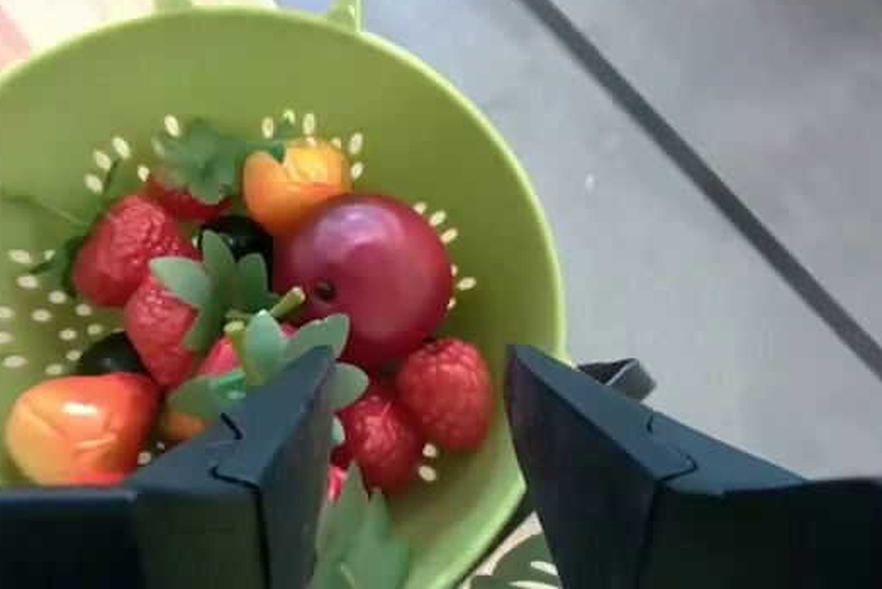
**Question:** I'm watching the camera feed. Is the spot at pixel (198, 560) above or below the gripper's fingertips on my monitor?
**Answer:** below

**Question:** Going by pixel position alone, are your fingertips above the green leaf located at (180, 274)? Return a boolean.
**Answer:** false

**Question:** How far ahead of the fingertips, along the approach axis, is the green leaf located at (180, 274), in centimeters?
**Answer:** roughly 2.6 cm

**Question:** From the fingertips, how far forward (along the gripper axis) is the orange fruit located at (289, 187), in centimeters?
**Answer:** roughly 5.7 cm

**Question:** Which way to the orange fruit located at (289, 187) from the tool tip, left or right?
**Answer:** left

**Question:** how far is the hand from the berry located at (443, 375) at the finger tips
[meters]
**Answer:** roughly 0.026 m

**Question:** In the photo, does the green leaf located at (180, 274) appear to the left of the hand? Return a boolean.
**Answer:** true

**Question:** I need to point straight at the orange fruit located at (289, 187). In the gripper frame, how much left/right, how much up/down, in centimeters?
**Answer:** left by 3.5 cm, up by 2.6 cm

